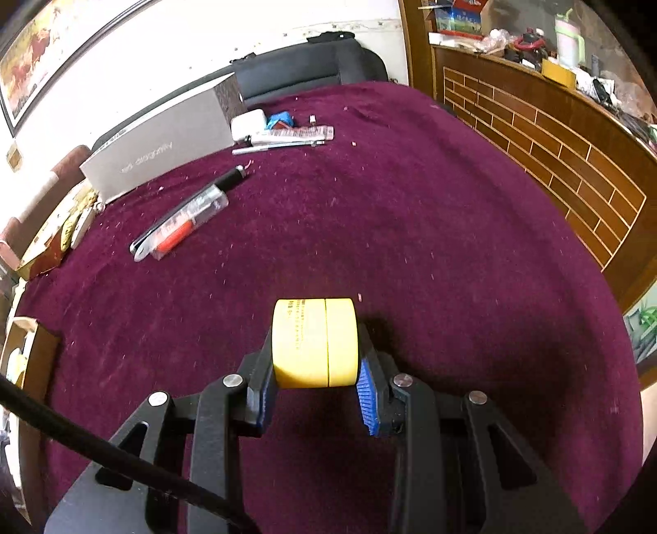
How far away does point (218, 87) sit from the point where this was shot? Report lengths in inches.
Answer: 10.0
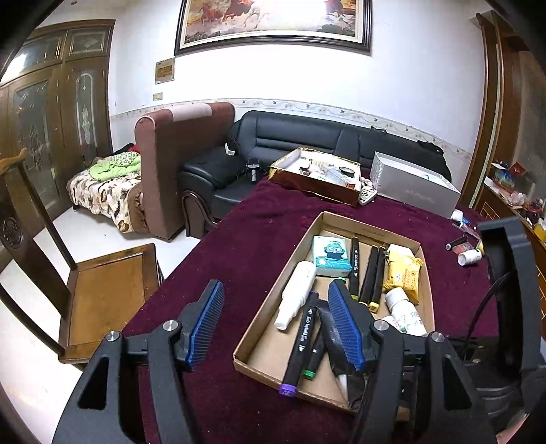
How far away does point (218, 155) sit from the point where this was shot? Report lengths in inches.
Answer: 56.1
